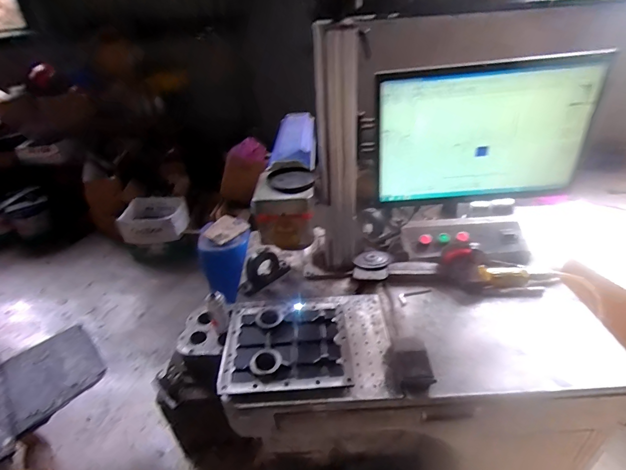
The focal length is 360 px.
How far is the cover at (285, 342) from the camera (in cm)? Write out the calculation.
Edge pixels: (220, 365), (350, 355)
Actual span ≈ 26.7 cm
Span in pixels = √((350 − 220)² + (365 − 355)²) = 130 px
Distance from the camera = focal length × actual span ÷ span in pixels = 360 × 26.7 ÷ 130 = 73.9 cm
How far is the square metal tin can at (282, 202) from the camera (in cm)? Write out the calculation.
Edge pixels: (290, 163), (290, 250)
Actual span ≈ 16.2 cm
Span in pixels = 250 − 163 = 87 px
Distance from the camera = focal length × actual span ÷ span in pixels = 360 × 16.2 ÷ 87 = 67.0 cm
